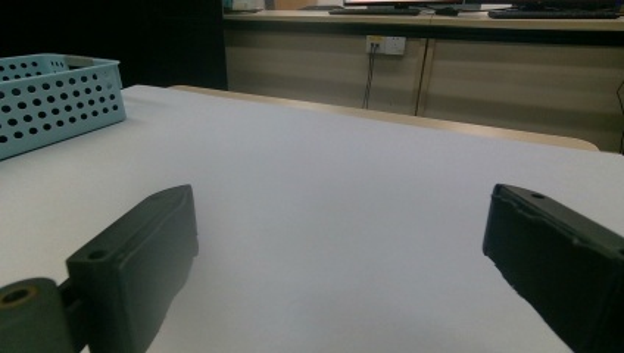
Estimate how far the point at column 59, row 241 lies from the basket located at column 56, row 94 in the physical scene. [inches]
approximately 9.4 inches
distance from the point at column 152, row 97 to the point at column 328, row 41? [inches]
approximately 44.5 inches
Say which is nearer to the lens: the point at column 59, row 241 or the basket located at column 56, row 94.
the point at column 59, row 241
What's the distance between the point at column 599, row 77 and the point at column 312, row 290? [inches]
approximately 61.9 inches
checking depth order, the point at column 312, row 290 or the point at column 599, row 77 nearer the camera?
the point at column 312, row 290
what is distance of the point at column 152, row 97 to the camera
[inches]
approximately 22.9 inches
